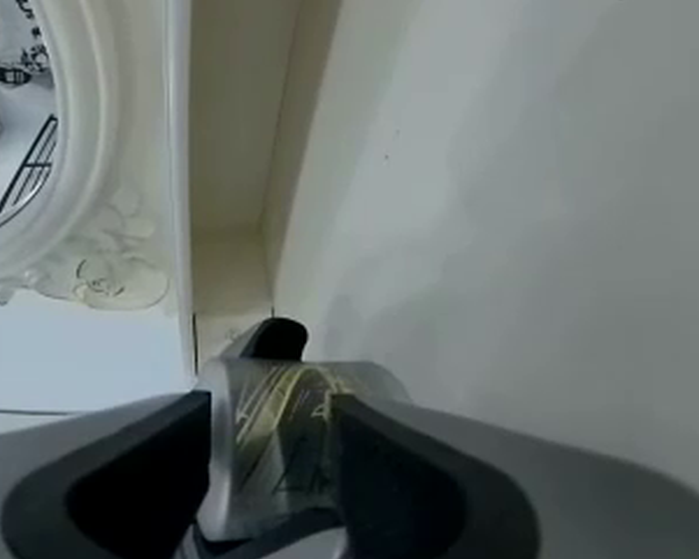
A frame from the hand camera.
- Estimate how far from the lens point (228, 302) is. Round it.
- Its depth is about 32 cm.
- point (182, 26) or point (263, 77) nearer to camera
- Closer: point (182, 26)
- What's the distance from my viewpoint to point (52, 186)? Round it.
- Depth: 24 cm.
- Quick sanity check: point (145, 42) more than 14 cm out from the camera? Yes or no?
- Yes.
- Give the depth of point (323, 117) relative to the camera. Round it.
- Looks like 20 cm.
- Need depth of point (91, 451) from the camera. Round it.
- Looks like 6 cm.
